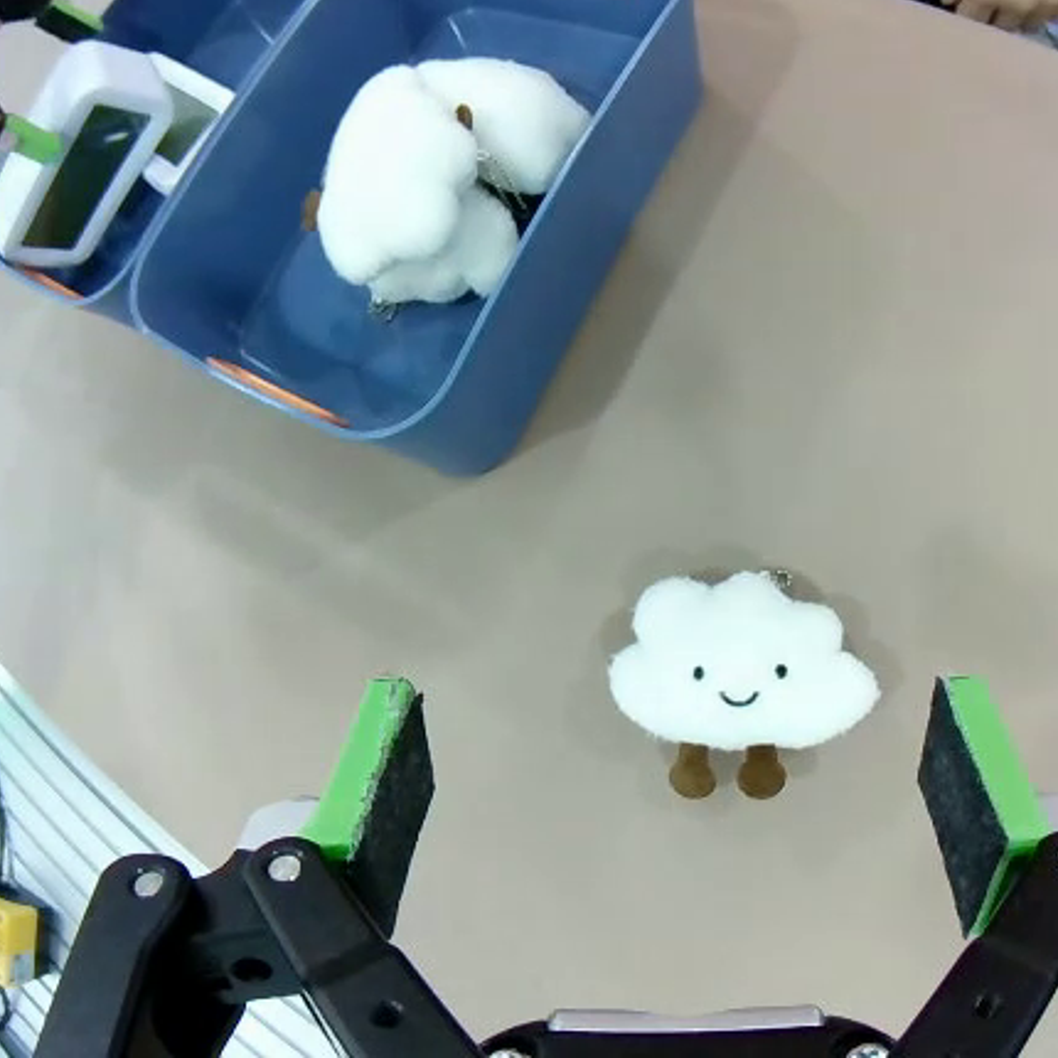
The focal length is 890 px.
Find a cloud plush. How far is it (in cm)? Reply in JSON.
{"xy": [736, 665], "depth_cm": 33.2}
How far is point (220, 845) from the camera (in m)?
0.41
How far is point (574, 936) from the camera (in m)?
0.36
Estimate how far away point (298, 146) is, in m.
0.45
